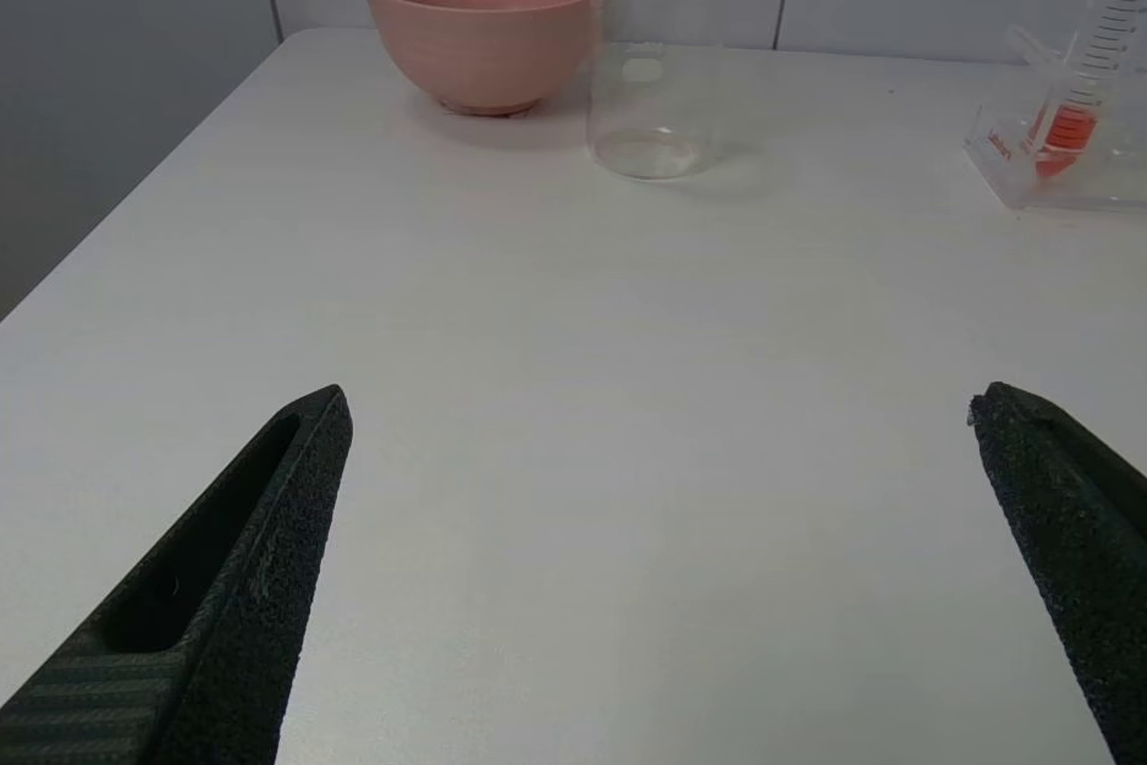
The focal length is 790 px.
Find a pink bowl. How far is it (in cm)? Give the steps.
Location: (489, 53)
Endpoints: (392, 58), (583, 58)
Size in pixels = 583 - 392 = 191 px
Actual size ≈ 11.8 cm
Distance = focal length * actual size / size in pixels = 790 * 11.8 / 191 = 48.8 cm
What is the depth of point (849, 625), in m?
0.245
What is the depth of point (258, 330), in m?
0.343
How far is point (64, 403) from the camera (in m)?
0.305
